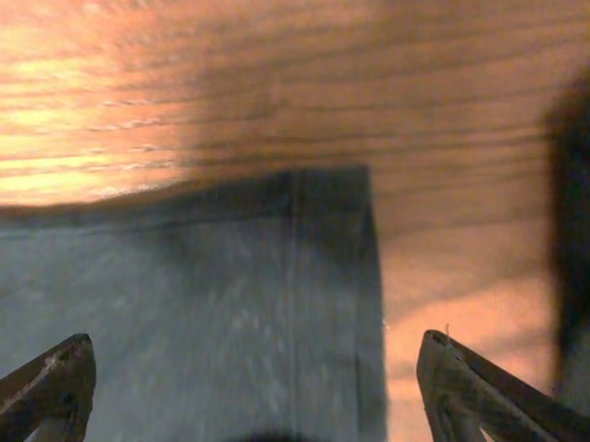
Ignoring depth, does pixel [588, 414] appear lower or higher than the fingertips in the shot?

lower

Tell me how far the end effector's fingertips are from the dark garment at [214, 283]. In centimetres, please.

4.6

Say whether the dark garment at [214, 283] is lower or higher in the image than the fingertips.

higher

